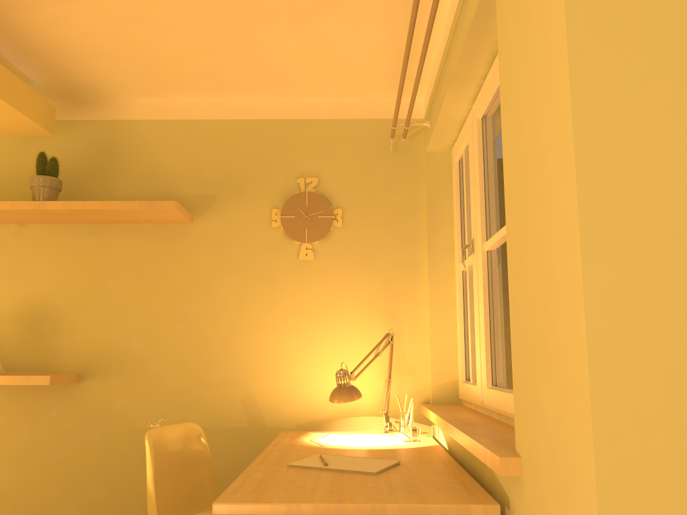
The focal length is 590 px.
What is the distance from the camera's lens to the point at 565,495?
3.45ft

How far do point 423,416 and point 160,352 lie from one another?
133 centimetres

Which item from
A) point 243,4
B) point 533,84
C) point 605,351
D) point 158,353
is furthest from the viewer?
point 158,353

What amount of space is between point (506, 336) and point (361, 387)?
1039mm

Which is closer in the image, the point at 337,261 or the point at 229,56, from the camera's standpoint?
the point at 229,56

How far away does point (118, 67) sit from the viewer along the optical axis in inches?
110

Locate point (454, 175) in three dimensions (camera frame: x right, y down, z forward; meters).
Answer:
(0.55, -0.40, 2.93)

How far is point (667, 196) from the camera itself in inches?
39.1

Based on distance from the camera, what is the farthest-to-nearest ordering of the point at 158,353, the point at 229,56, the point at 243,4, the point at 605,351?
the point at 158,353, the point at 229,56, the point at 243,4, the point at 605,351

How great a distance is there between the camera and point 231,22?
2417mm

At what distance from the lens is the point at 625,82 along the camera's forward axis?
3.37 feet

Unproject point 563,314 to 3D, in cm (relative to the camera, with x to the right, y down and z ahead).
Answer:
(39, 10, 106)

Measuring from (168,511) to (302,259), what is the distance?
1299 millimetres

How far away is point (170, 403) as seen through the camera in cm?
290

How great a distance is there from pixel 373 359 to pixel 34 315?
1.72m

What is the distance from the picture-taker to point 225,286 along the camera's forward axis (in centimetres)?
300

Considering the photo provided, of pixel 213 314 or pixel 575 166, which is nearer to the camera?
pixel 575 166

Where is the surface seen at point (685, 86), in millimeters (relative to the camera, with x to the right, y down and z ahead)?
(589, -295, 1025)

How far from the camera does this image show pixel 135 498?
2834 mm

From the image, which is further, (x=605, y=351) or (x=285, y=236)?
(x=285, y=236)

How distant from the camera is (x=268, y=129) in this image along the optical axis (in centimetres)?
313

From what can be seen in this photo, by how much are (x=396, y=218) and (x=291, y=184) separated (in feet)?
1.86

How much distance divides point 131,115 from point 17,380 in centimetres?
144
